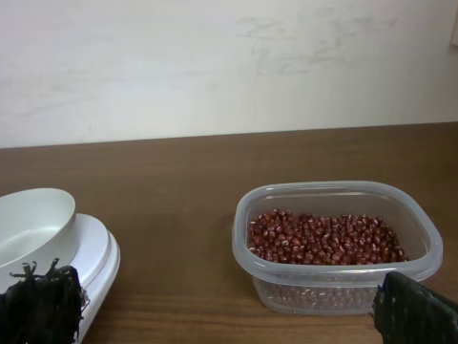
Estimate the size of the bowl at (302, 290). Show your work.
Physical size ≈ 15.6 cm
Opposite edges: (233, 248), (442, 248)
Size in the image = 442 - 233 = 209 px
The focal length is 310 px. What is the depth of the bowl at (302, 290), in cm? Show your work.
Depth = focal length × physical size / size in the image = 310 × 15.6 / 209 = 23.1 cm
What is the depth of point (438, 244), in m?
0.230
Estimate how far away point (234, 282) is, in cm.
30.6
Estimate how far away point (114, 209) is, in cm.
43.3
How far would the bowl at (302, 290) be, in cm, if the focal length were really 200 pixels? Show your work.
Depth = focal length × physical size / size in the image = 200 × 15.6 / 209 = 14.9 cm
